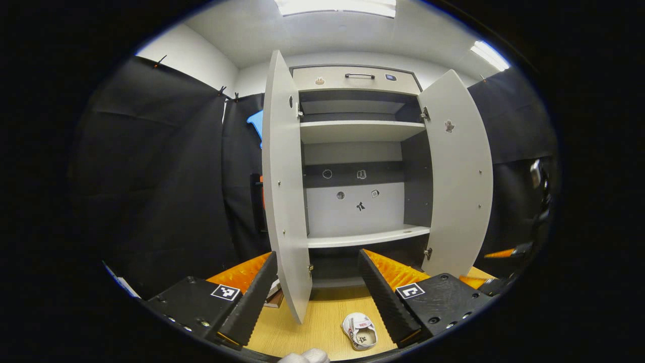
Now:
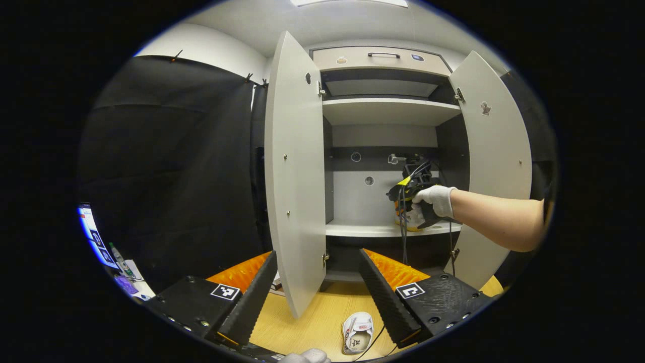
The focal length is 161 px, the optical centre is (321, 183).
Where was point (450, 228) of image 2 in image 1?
[419, 231]
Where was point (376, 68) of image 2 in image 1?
[350, 89]
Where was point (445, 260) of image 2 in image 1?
[420, 260]
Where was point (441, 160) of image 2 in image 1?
[405, 172]
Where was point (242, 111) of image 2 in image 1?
[213, 127]
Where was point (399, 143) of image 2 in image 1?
[367, 159]
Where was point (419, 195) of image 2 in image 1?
moved
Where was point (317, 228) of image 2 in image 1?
[301, 242]
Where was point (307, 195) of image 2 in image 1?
[293, 213]
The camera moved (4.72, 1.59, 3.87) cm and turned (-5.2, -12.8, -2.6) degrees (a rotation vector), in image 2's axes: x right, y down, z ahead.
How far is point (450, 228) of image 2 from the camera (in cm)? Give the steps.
In image 1: (419, 231)
Lens distortion: too large to triangulate
Depth by eye: about 39.0 cm
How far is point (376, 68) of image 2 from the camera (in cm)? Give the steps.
In image 1: (350, 89)
Lens distortion: too large to triangulate
Depth by eye: about 40.4 cm
